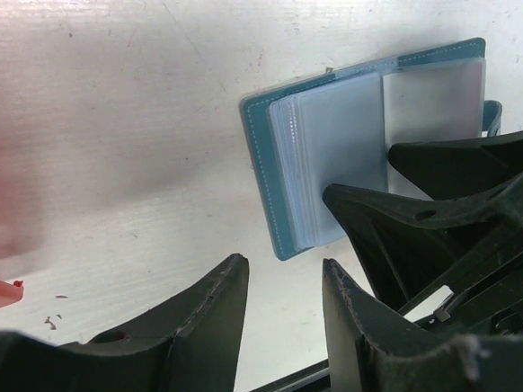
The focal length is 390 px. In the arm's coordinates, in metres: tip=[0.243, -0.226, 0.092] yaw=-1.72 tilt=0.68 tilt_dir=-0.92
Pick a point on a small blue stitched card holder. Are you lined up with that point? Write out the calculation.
Small blue stitched card holder: at (325, 123)
Spot straight below the gripper: (214, 197)
Gap right in the picture ≈ 0.062 m
Gap up in the picture ≈ 0.038 m
Picture right, in the arm's axes = (cos(yaw), sin(yaw)) = (cos(-1.72), sin(-1.72)) = (-0.149, -0.989)
Picture up, in the arm's axes = (-sin(yaw), cos(yaw)) = (0.989, -0.149)
Move = gap right × picture right + gap up × picture up = 0.062 × (-0.149, -0.989) + 0.038 × (0.989, -0.149) = (0.028, -0.067) m
Goal = tip + move = (0.243, -0.226) + (0.028, -0.067) = (0.271, -0.293) m
Distance to move = √(0.028² + (-0.067)²) = 0.073 m
Lined up (within 0.02 m)? 0.073 ≥ 0.02, so no
